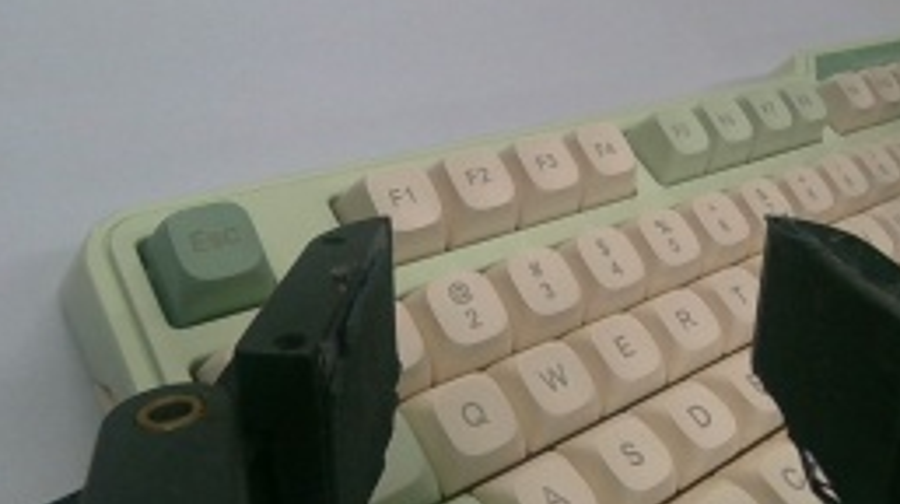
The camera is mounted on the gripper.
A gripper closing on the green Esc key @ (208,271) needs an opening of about 19 mm.
